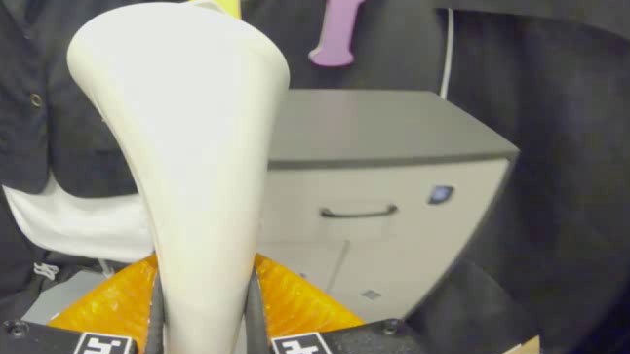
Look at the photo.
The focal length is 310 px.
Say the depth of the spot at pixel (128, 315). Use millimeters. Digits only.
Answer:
79
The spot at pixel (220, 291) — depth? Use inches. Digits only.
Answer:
4
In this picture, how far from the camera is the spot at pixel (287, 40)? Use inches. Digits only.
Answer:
24
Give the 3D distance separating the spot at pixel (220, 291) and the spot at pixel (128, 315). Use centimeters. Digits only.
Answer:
3
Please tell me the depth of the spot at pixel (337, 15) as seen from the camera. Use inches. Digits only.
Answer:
23
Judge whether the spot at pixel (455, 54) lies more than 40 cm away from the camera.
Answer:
Yes
